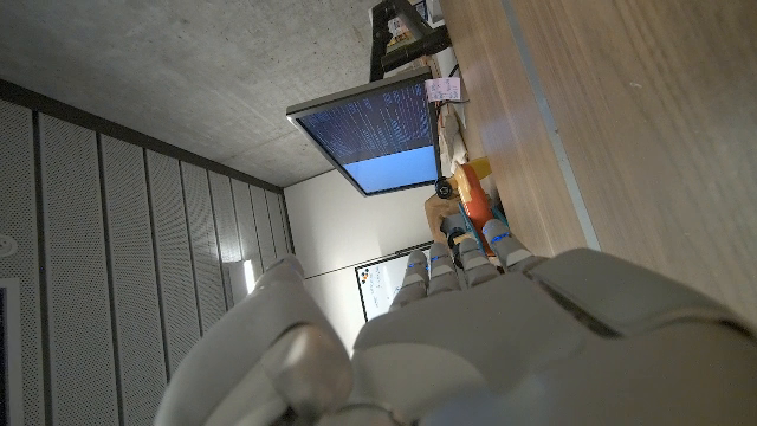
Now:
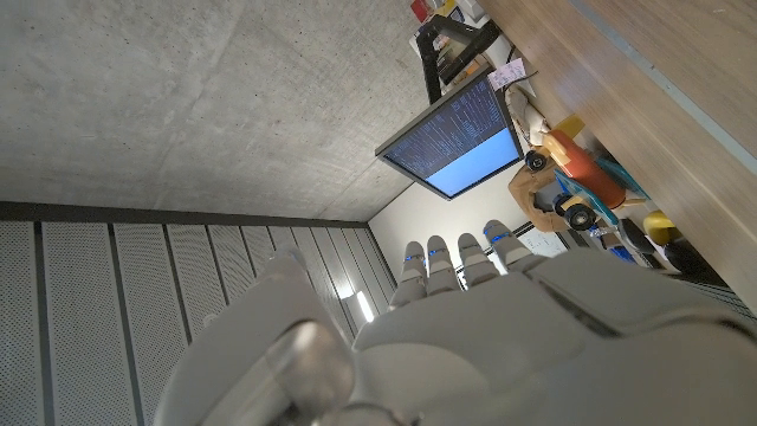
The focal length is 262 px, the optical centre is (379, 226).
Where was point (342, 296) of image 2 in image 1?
[225, 259]
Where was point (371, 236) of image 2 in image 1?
[283, 204]
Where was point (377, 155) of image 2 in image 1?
[289, 115]
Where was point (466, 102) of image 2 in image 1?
[399, 100]
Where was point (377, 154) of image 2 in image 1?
[289, 113]
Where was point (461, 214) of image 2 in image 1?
[375, 215]
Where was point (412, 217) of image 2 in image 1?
[329, 199]
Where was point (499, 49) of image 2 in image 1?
[447, 60]
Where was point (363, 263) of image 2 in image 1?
[264, 230]
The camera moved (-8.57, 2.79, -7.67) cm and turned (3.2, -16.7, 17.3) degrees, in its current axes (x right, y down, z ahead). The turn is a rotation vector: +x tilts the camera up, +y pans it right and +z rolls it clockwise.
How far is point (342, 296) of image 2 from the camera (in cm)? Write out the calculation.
Same point in image 1: (225, 259)
Lens distortion: small
With the camera's turn undone = (225, 259) rotated by (-3.2, 16.7, -17.3) degrees = (329, 299)
Disparity in x = 329 - 342 = -13 px
Pixels from centre = 329 - 379 = -50 px
Depth = (focal length * move right - pixels from centre * move ahead) / disparity = (262 * (-8.57) - (-50) * (-7.67)) / (-13) = (-2245.34 - 383.5) / (-13) = -2628.84 / (-13) = 202.2 cm
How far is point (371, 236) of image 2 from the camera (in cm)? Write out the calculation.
Same point in image 1: (283, 204)
Lens distortion: small
With the camera's turn undone = (283, 204) rotated by (-3.2, 16.7, -17.3) degrees = (362, 236)
Disparity in x = 362 - 371 = -9 px, too small to triangulate
Depth by eye ≈ 277.8 cm
